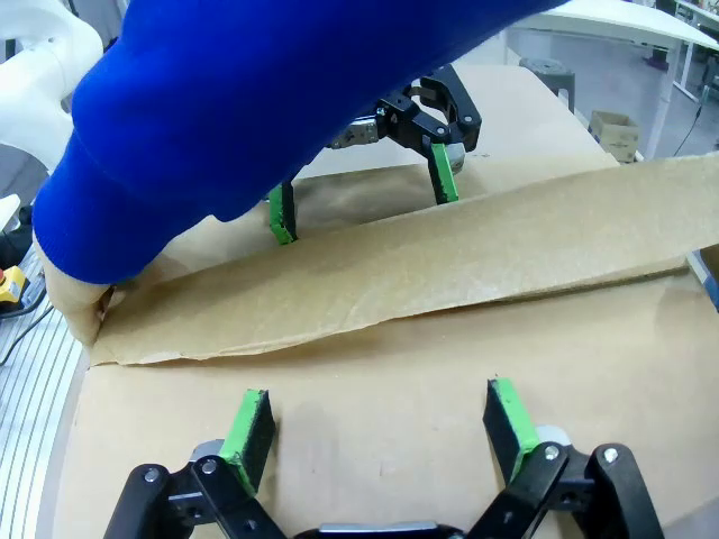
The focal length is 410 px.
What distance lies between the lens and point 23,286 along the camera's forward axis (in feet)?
1.356

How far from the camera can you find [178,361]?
194mm

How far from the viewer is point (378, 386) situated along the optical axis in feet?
0.510

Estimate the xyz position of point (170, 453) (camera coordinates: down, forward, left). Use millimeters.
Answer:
(70, 148, 75)

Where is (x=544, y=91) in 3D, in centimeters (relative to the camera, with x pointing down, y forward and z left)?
(-28.0, 51.1, -28.1)

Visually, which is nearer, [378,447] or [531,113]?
[378,447]

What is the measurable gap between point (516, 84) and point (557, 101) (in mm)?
83

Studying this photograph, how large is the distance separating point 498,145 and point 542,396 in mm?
369

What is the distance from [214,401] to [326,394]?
5.0cm

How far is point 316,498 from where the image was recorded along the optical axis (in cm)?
12.8

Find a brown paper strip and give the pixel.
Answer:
(449,264)

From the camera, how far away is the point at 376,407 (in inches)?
5.88

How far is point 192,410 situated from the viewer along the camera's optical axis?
162mm

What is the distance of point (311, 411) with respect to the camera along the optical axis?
153 millimetres

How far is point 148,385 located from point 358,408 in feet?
0.334

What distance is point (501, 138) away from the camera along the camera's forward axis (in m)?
0.443
